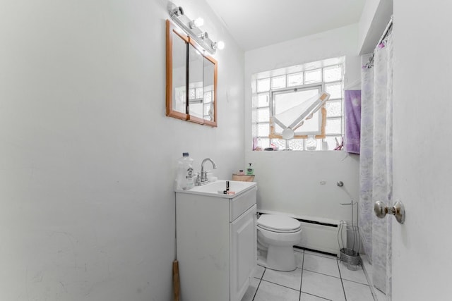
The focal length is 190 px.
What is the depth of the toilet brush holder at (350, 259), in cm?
189.4
